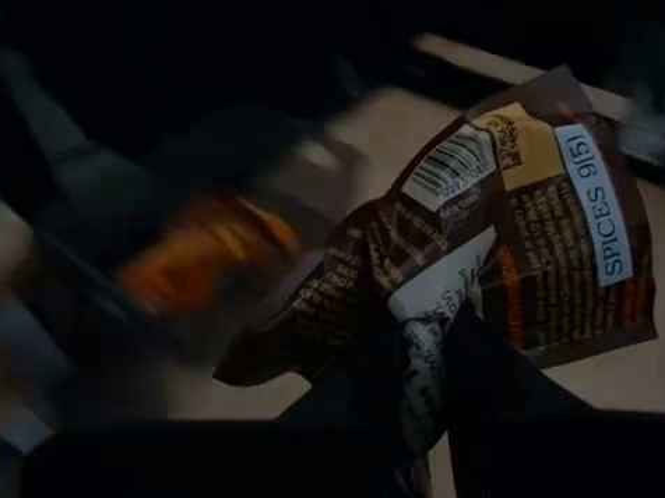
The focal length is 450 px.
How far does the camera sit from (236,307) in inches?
12.81

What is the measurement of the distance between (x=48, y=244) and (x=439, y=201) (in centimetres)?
24.4

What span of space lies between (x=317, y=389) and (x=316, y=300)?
0.04 metres

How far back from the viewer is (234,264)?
0.34 m

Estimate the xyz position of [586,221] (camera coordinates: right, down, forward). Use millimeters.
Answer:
(58, -6, 98)

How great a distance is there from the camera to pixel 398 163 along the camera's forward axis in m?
0.48

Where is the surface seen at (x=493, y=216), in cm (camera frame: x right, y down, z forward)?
(3.7, -0.7, 10.0)

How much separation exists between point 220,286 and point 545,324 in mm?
265

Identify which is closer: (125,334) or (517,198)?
(517,198)

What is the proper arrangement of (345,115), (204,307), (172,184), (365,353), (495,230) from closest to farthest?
(365,353), (495,230), (204,307), (172,184), (345,115)

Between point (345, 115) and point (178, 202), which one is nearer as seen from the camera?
point (178, 202)

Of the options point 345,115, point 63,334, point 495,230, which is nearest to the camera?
point 495,230

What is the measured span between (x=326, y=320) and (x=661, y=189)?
1.627 ft

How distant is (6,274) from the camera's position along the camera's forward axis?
0.759 feet

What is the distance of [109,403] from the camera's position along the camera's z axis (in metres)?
0.27

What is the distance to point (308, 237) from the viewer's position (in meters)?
0.37

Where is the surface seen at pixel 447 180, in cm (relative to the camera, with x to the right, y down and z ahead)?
(2.7, -1.6, 10.3)

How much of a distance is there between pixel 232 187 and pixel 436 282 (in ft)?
1.14

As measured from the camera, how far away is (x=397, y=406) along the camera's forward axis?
2.54 inches

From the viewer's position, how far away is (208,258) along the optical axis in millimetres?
343

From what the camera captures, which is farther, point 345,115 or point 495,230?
point 345,115

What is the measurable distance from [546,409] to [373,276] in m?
0.05

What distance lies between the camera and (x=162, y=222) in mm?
370
